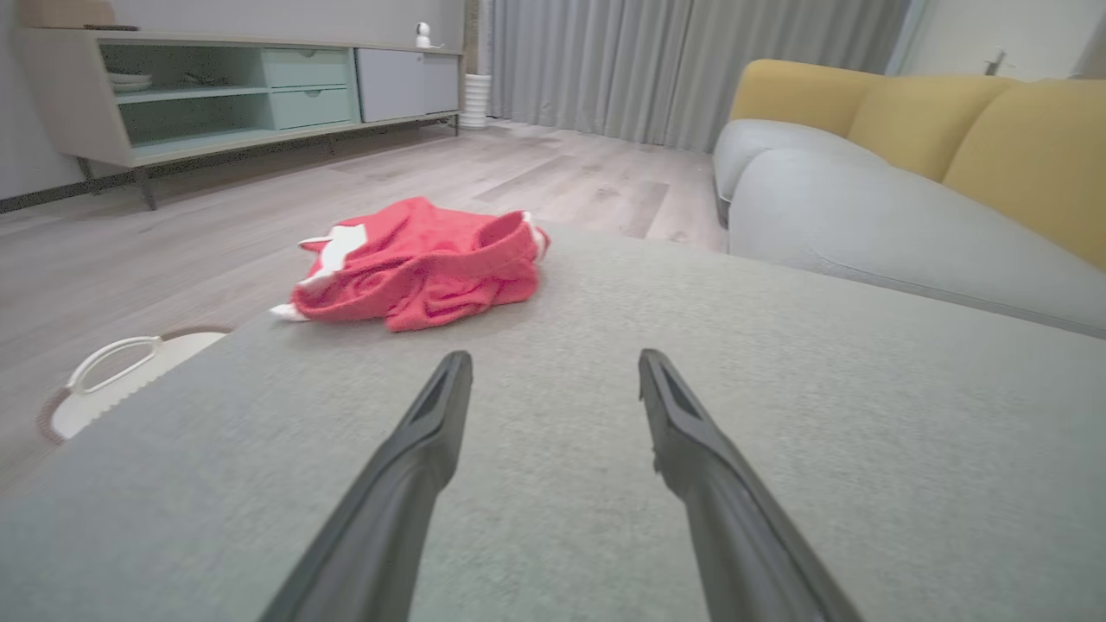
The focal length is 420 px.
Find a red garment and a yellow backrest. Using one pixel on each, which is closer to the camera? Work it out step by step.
Red garment: at (420, 264), depth ≈ 26.7 cm
Yellow backrest: at (1004, 156), depth ≈ 105.1 cm
Depths: 26.7 < 105.1
Answer: red garment
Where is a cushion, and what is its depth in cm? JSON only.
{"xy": [847, 218], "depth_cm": 68.6}
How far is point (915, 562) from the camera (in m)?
0.16
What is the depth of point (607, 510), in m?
0.18
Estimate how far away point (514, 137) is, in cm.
299.9
